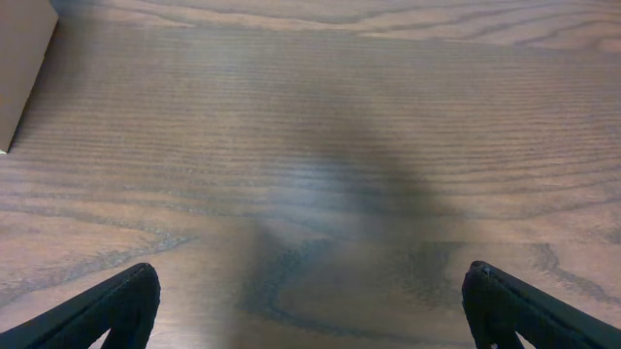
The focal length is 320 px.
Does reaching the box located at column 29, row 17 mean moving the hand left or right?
Relative to my fingers, the box is on my left.
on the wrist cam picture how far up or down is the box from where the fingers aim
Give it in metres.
The TCP, moving up or down in the tool frame to center on the box, needs to go 0.079m up.
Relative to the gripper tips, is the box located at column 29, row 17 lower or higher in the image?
The box located at column 29, row 17 is higher in the image.
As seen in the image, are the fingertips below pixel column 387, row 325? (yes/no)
No.
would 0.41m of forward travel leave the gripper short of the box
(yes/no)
no
